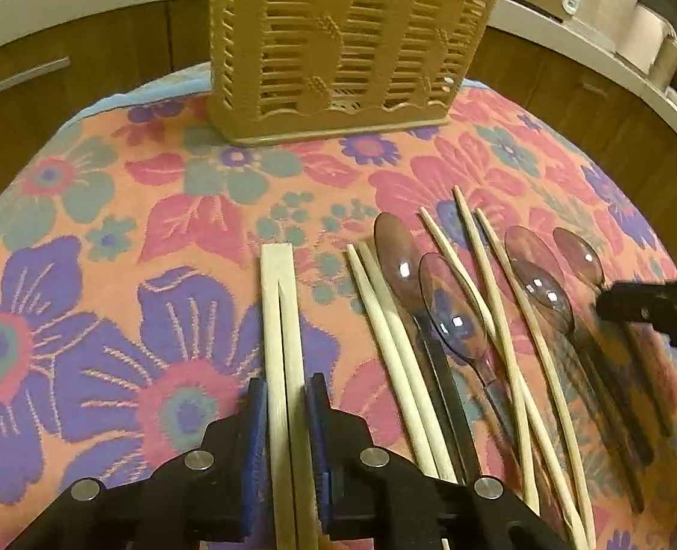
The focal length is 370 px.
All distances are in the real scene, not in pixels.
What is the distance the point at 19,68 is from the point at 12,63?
0.011m

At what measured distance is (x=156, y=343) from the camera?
0.128m

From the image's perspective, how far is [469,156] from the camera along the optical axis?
0.839 feet

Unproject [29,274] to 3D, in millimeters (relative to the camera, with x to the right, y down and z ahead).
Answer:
(-142, -3, 128)

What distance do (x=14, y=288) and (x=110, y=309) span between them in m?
0.057

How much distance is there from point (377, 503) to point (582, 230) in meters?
0.269

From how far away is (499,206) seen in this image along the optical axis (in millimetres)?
226

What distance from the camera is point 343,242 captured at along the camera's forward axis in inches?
6.97

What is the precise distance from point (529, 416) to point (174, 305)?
16.2cm

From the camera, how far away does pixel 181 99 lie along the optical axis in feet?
0.752

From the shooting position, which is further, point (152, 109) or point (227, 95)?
point (152, 109)

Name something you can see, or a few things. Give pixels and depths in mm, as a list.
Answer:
- tan slotted utensil basket (348, 20): 166 mm

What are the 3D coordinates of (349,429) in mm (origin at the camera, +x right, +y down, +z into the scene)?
(4, 41, 92)

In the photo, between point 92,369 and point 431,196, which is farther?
point 431,196

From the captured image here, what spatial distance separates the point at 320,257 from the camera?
169mm

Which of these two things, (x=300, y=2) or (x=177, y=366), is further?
(x=300, y=2)

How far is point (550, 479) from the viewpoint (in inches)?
5.01

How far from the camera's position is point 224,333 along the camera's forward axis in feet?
0.451
